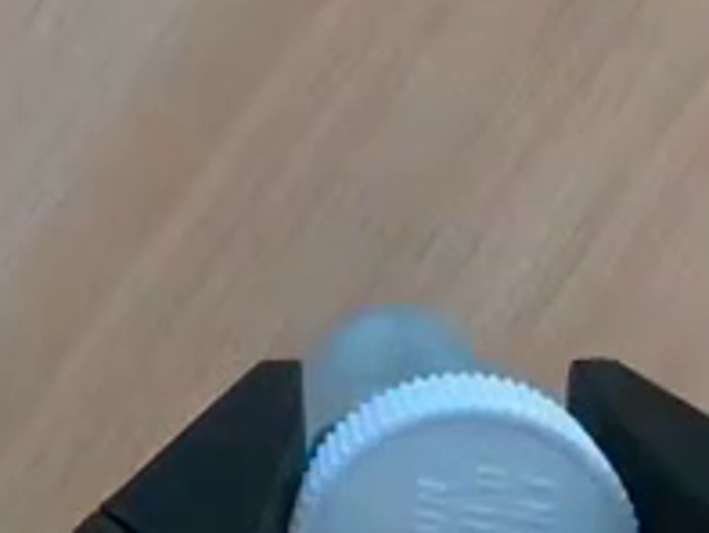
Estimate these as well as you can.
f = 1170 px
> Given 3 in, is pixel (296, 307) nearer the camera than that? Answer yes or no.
no
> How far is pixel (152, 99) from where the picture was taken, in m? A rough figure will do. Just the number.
0.16
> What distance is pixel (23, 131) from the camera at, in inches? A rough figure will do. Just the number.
6
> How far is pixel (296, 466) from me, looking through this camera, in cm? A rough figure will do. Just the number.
9
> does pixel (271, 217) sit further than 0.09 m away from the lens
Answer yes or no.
yes
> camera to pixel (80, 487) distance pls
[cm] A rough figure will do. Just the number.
16
